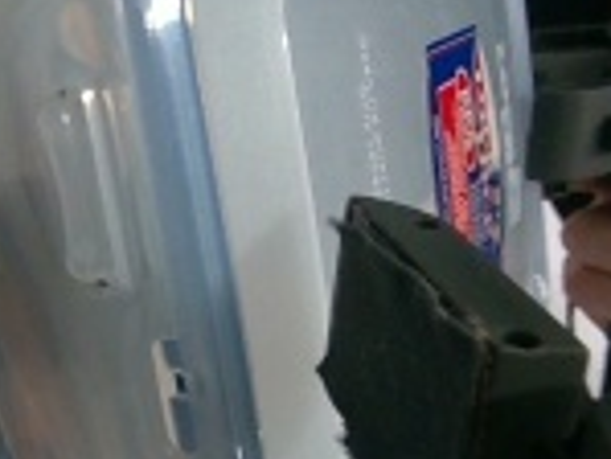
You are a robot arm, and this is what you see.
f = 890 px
Prompt: The surface at (190, 215) and the surface at (18, 444): how much farther off is the second one? Tell me briefly.
Response: 1.0 inches behind.

Prompt: Tell me which of the surface at (137, 194) and the surface at (596, 170) is more distant from the lens. Tell me briefly.
Response: Looks like the surface at (596, 170).

Prompt: What depth does the camera see the surface at (133, 391) at? Tell me briefly.
Response: Close to 3.8 inches.

Prompt: Camera-to-surface at (125, 59) range? Tell me briefly.
Response: Roughly 3.4 inches from the viewpoint.

Prompt: Based on this photo, what's the distance between the surface at (190, 215) and the surface at (18, 444)? Tell me briefly.
Response: The distance is about 1.9 inches.

Prompt: Is the surface at (202, 350) more distant from the camera than 2 inches?
Response: Yes

